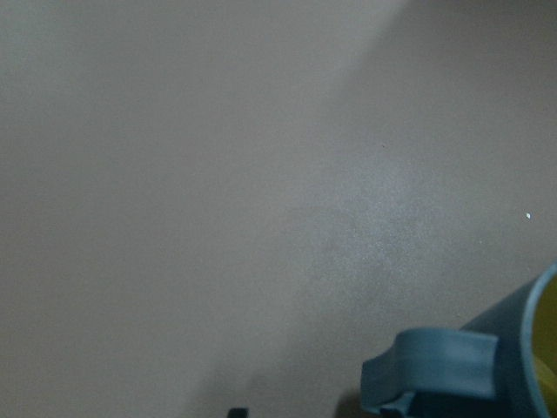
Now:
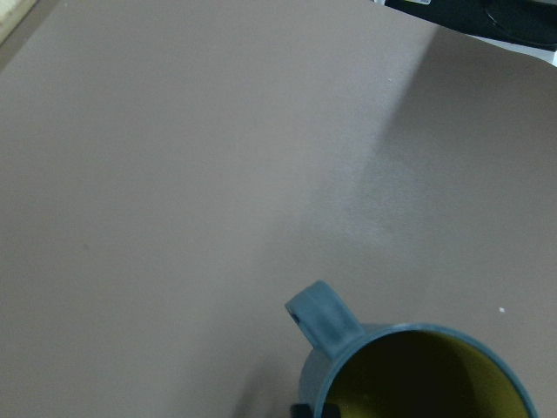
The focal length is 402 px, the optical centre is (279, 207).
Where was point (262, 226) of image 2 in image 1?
[225, 103]
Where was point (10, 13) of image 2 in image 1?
out of view
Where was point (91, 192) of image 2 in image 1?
[22, 54]
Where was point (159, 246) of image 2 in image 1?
[90, 111]
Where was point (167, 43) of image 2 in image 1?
out of view
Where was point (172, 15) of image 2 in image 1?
out of view
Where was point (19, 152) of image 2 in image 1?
out of view
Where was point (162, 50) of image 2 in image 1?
out of view
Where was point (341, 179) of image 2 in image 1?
[328, 69]
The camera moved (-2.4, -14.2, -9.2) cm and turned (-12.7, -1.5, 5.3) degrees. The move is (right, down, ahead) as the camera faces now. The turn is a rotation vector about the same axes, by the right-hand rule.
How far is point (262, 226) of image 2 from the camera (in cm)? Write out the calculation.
In image 1: (225, 103)
Lens distortion: small
Without the rotation = (225, 103) rotated by (12.7, 1.5, -5.3) degrees = (217, 7)
Parallax in y = 7 − 226 = -219 px
Pixels from centre = 7 − 207 = -200 px
Depth = (focal length × move down − pixels from centre × move ahead) / parallax = (402 × (-14.2) − (-200) × (-9.2)) / (-219) = (-5708.4 − 1840) / (-219) = -7548.4 / (-219) = 34.5 cm
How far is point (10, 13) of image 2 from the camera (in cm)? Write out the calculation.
In image 1: out of view, so can't triangulate
Depth ≈ 39.8 cm
